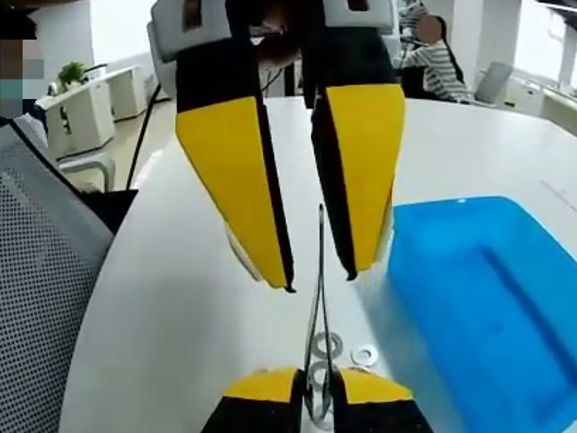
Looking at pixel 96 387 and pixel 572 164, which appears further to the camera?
pixel 572 164

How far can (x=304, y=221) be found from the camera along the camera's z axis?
0.881 ft

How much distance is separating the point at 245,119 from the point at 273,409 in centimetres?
7.6

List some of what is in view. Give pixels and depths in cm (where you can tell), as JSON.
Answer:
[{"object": "blue container", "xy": [502, 313], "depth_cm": 16.5}, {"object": "tweezers", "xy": [320, 302]}, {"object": "washers", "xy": [328, 345]}]

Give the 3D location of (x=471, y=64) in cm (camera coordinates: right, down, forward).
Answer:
(233.8, -208.1, 303.5)

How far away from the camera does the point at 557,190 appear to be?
318 millimetres

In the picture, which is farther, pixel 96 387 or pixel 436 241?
pixel 436 241

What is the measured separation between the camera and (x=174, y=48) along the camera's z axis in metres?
0.07

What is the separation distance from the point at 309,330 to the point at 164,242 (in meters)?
0.16

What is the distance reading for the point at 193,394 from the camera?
0.14m

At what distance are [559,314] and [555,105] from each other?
3120 mm

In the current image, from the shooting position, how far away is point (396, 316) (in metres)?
0.18

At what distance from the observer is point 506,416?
78 millimetres

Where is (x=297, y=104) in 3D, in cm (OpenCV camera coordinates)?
(1.6, -24.8, 62.5)

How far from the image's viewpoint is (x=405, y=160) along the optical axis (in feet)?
1.23

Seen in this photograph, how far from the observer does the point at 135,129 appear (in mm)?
3073

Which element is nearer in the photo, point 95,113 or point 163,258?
point 163,258

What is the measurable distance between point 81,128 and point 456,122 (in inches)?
134.43
